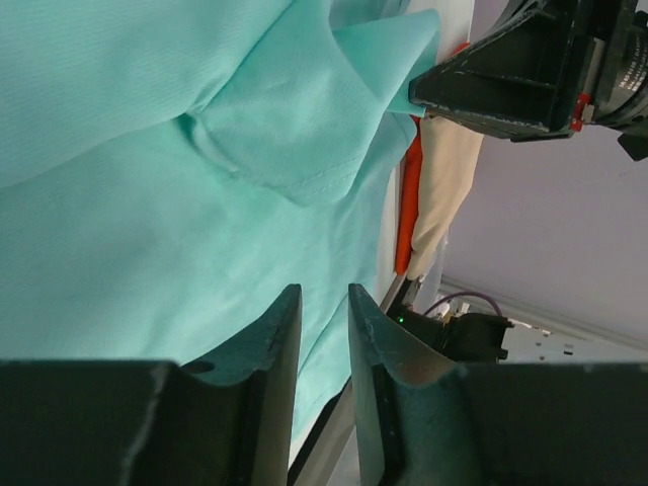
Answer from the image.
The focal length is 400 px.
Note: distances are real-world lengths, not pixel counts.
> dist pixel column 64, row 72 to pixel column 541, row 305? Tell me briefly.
Approximately 870mm.
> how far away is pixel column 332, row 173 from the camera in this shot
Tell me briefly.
166mm.
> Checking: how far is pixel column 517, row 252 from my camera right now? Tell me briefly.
It's about 738mm away.
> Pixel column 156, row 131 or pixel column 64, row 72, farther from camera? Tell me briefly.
Pixel column 156, row 131 is the farther one.
